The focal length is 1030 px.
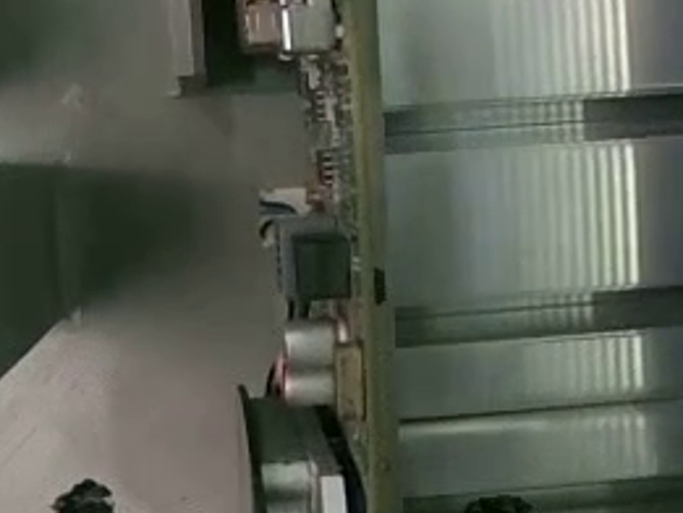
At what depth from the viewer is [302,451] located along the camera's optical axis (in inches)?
5.35

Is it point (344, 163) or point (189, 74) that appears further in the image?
point (189, 74)

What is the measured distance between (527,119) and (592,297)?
0.04m

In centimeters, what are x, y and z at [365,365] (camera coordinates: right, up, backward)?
(0.3, -1.3, -12.8)

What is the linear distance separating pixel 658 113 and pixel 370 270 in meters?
0.11

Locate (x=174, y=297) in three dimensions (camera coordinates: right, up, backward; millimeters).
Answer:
(-33, -8, -202)

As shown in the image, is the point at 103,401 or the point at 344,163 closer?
the point at 344,163

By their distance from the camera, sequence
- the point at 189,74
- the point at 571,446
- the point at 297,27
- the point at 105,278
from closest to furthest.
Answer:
the point at 297,27
the point at 189,74
the point at 105,278
the point at 571,446

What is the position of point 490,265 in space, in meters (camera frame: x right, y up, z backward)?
(0.030, -0.002, -0.215)

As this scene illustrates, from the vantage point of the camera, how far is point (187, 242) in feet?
0.66

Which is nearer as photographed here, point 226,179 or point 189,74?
point 189,74

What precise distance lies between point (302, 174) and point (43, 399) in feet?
0.22

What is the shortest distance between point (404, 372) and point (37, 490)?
0.08 meters

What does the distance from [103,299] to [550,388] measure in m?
0.09

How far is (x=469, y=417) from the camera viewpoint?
8.57 inches

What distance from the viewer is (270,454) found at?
5.41 inches

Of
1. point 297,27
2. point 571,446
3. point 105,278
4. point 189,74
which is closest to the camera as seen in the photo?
point 297,27

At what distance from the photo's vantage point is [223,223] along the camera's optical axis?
20.2 cm

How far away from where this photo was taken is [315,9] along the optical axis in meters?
0.12

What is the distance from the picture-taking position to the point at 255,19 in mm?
140

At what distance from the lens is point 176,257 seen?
20.1 centimetres

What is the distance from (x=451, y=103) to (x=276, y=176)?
39 millimetres

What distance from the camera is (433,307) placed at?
21.5cm
